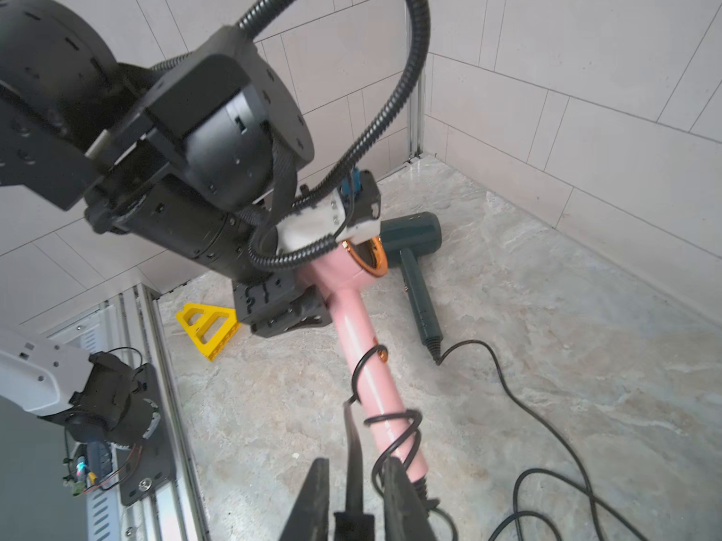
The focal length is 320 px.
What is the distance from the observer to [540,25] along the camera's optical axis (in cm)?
51.6

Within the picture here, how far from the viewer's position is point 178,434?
0.46m

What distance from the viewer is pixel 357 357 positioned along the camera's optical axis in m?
0.29

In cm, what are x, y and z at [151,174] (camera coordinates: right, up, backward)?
(-11.8, 5.0, -18.0)

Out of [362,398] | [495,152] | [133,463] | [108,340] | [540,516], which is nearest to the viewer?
[362,398]

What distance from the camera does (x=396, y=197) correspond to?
2.442ft

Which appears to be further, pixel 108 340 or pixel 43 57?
pixel 108 340

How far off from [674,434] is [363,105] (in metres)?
0.75

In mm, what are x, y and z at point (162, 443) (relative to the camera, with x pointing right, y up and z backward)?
(-292, -237, -445)

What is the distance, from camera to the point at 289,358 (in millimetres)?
518

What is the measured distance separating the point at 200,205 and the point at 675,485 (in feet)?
1.79

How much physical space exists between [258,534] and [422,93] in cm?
85.7

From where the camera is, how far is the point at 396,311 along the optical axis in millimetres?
546

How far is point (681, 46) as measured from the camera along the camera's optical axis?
0.40m

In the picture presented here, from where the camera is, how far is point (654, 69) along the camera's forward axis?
42.8 cm

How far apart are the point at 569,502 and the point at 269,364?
43.6 centimetres

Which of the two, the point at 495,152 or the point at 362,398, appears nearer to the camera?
the point at 362,398
